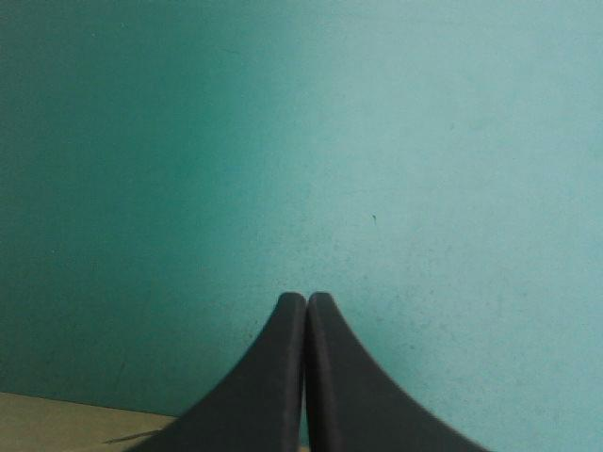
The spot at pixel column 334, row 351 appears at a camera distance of 8.9 cm.
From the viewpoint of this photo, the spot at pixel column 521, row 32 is 34.8 cm away.
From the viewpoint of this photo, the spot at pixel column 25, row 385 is 32.4 cm away.
